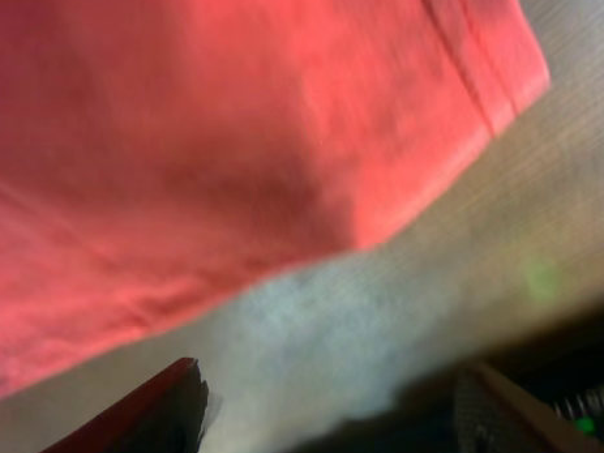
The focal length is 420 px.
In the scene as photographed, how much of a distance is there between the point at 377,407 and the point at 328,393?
1.02 inches

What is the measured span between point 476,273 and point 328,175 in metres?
0.06

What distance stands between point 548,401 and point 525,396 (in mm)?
100

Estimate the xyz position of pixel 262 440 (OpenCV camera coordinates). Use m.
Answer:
(-0.023, 0.127, 0.252)

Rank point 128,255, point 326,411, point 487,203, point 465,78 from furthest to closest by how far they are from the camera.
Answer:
1. point 326,411
2. point 128,255
3. point 487,203
4. point 465,78

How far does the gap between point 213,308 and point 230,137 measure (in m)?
0.08

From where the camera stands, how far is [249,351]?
0.629ft

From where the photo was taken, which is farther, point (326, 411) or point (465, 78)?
point (326, 411)

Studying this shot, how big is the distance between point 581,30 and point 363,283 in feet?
0.32

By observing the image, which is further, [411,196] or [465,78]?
[411,196]

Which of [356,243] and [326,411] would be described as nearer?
[356,243]

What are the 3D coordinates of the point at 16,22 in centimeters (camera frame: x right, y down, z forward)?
(-7.2, -5.2, 11.1)

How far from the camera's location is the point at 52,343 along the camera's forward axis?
21.7 cm

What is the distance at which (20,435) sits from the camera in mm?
311

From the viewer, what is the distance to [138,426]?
0.07 metres

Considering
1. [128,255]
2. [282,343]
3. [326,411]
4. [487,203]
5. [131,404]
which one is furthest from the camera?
[326,411]

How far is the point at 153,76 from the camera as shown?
0.11m

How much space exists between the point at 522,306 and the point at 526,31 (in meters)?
0.09

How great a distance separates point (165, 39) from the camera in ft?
0.35

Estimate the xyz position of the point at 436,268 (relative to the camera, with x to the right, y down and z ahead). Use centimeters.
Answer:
(4.5, 1.4, 14.0)

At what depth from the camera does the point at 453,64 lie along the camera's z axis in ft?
0.32

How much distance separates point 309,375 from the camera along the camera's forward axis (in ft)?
0.64

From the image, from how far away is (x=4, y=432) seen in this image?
0.32 m
